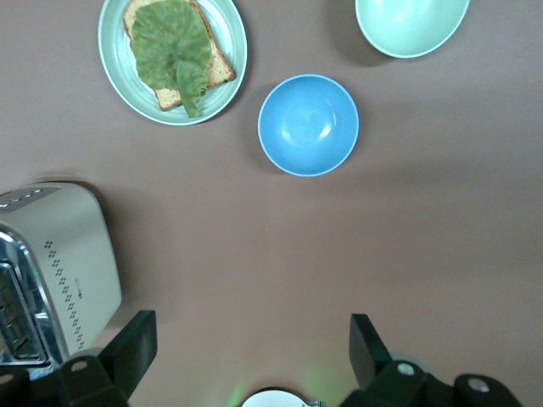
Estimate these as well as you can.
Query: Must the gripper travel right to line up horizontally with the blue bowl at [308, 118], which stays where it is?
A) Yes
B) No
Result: A)
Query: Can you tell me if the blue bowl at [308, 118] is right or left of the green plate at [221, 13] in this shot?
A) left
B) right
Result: B)
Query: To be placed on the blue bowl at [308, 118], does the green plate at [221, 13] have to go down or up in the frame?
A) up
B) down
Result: B)
